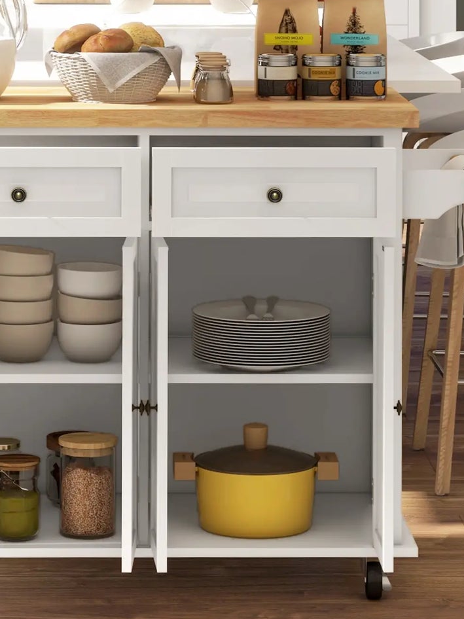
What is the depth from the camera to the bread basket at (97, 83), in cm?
401.6
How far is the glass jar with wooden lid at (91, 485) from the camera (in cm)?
421.6
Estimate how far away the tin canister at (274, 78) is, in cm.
414.7
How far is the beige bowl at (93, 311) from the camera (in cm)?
419.9
